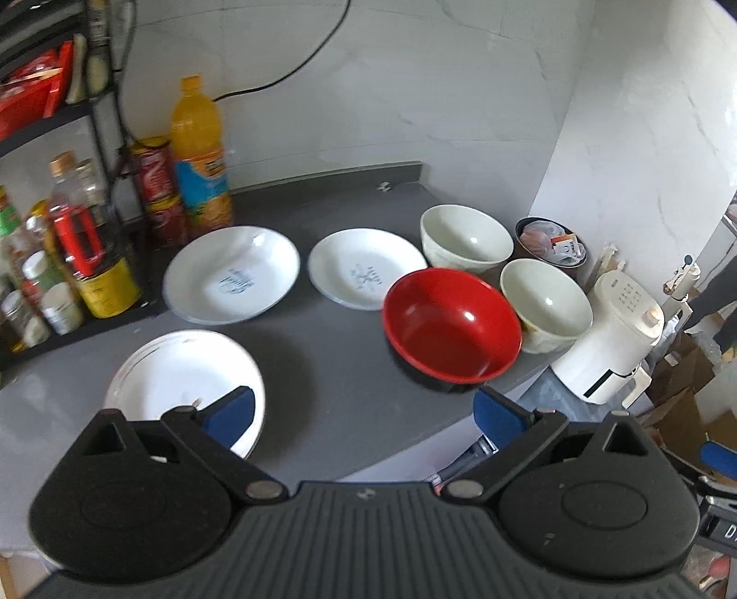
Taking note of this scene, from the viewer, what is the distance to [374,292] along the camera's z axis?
0.513 metres

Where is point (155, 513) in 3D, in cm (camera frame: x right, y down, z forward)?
(-3.8, 3.7, 4.6)

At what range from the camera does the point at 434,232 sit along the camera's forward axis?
0.574 m

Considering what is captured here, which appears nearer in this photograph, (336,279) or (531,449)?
(531,449)

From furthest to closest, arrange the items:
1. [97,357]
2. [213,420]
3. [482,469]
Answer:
1. [97,357]
2. [213,420]
3. [482,469]

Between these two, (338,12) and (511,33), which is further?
(511,33)

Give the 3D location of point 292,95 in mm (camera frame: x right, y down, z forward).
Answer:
(-125, -376, 515)

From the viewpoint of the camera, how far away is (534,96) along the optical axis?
0.737 m

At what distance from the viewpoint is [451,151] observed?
0.774m

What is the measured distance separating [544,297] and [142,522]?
22.16 inches

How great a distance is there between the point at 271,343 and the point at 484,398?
36.0cm

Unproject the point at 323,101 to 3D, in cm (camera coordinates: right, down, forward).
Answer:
(-7.2, -38.1, 54.9)

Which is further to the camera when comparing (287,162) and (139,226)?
(287,162)

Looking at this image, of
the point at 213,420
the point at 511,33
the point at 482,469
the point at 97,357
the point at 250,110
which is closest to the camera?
the point at 482,469

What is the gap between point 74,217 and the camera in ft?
1.000

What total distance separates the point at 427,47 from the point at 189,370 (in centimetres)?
70.8

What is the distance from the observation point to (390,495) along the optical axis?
0.057m

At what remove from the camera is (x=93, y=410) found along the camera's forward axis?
0.338 metres

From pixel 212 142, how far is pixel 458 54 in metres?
0.538

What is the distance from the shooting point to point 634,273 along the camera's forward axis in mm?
812

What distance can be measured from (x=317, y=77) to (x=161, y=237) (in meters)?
0.392

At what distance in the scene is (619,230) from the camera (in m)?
0.822

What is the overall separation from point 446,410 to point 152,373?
373 mm
